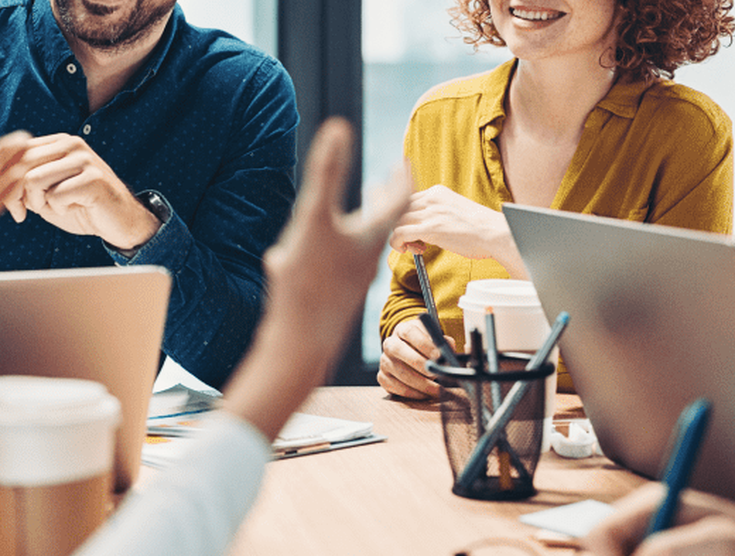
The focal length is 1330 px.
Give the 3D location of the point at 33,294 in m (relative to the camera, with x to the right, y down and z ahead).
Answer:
(-0.29, 0.01, 1.17)

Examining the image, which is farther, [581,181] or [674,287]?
[581,181]

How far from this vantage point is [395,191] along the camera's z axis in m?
0.92

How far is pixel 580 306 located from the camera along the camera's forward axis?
1.35 metres

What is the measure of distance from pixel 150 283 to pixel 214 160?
1105mm

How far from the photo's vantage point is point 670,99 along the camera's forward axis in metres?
2.23

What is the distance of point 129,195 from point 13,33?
2.06ft

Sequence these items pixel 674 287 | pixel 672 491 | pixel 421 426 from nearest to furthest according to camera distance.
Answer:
pixel 672 491, pixel 674 287, pixel 421 426

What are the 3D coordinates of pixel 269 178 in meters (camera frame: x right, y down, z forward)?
(-0.17, -0.17, 2.28)

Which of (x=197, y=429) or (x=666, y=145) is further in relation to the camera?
(x=666, y=145)

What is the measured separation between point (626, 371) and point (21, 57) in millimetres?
1388

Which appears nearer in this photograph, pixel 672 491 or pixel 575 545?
pixel 672 491

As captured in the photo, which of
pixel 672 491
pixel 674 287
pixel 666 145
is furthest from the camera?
pixel 666 145

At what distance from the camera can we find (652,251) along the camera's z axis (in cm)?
116

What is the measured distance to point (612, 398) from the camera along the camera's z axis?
4.59ft

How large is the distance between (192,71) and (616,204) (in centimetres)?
78

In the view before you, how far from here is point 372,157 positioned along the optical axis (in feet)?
11.1

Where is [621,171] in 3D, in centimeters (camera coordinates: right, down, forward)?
(41, -17, 216)

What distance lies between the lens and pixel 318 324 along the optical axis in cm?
88

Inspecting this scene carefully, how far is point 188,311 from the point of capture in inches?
80.3

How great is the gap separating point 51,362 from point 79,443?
192 millimetres

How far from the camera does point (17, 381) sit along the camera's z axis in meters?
1.04

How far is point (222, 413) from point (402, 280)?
4.24ft
